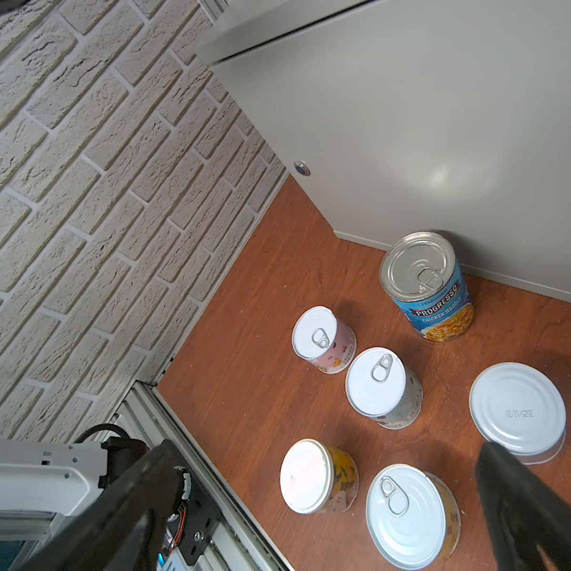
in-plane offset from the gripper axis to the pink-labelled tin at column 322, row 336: 0.2 centimeters right, 18.0 centimeters down
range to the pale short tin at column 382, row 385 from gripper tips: 28.7 centimeters
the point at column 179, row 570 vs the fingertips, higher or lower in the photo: lower
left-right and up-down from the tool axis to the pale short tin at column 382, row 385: 7.0 centimeters right, 17.9 centimeters down
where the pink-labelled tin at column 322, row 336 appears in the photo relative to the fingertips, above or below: above
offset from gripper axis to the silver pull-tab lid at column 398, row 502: 7.3 centimeters right, 22.7 centimeters down
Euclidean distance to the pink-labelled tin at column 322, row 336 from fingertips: 35.2 centimeters
